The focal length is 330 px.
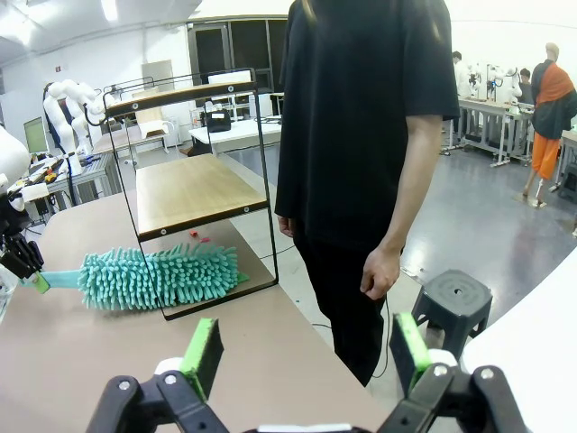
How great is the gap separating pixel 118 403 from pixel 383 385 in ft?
4.349

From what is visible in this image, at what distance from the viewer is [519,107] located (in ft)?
10.377

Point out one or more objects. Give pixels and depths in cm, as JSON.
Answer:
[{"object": "teal fluffy duster", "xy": [152, 274], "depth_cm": 52.2}, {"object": "person", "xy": [361, 134], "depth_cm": 55.7}]

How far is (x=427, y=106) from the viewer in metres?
0.469

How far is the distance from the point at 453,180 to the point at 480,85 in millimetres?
1906

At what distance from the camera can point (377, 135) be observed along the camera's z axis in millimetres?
548

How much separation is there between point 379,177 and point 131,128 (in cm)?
312.3

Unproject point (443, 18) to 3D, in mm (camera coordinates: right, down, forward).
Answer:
(264, -357, 433)

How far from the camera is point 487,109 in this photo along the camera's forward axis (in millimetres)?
3353

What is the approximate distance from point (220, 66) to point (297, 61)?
6.386 metres

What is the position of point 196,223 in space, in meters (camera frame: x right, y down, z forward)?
(-0.136, -0.004, 0.464)

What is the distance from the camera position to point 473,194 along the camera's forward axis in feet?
9.438

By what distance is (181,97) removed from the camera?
1.265ft

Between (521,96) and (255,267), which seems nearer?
(255,267)

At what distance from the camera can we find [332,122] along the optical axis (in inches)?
22.66

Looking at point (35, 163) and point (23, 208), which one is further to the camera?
point (35, 163)

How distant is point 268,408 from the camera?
0.352 m

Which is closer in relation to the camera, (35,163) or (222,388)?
(222,388)
